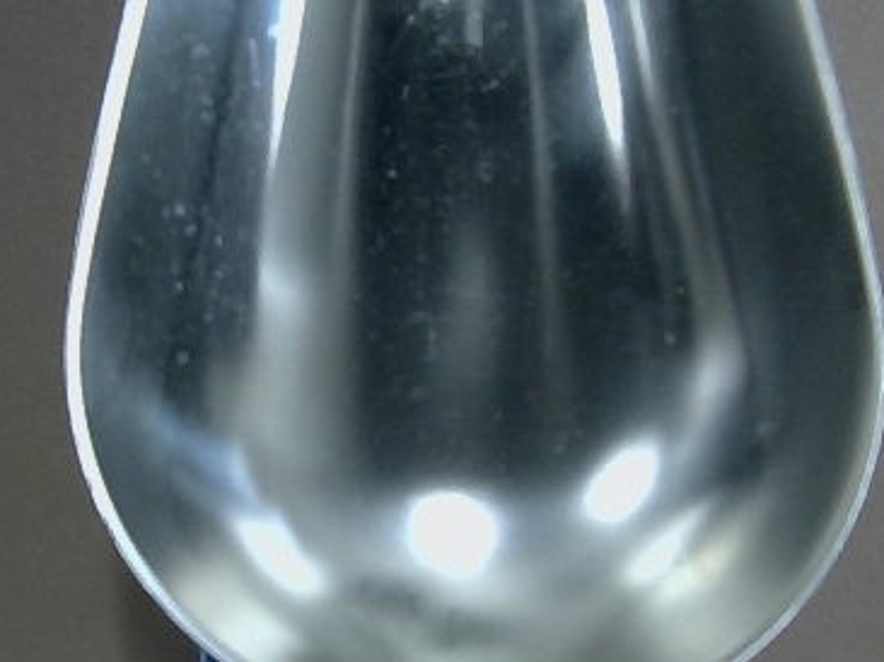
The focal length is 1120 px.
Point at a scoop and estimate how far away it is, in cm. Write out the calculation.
Location: (479, 380)
Edge pixels: (97, 502), (861, 502)
Apparent size = 861 − 97 = 764 px
Physical size ≈ 9.6 cm
Distance from the camera = focal length × physical size ÷ apparent size = 1120 × 9.6 ÷ 764 = 14.1 cm
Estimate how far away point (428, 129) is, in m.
0.154
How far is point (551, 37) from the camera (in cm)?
15.5
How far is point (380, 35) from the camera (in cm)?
15.3
